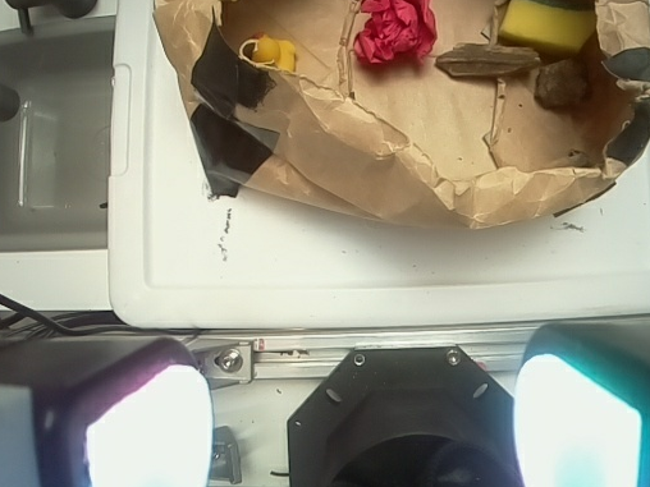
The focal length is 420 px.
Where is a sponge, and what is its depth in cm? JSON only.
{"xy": [546, 26], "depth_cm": 26.6}
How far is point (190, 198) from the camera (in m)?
0.294
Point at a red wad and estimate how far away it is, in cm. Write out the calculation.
Pixel: (393, 19)
Opposite edges: (367, 19), (435, 19)
Apparent span = 435 - 367 = 68 px
Real span ≈ 4.4 cm
Distance = focal length · real span / apparent span = 420 · 4.4 / 68 = 27.2 cm
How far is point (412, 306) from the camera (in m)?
0.284
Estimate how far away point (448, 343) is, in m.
0.280
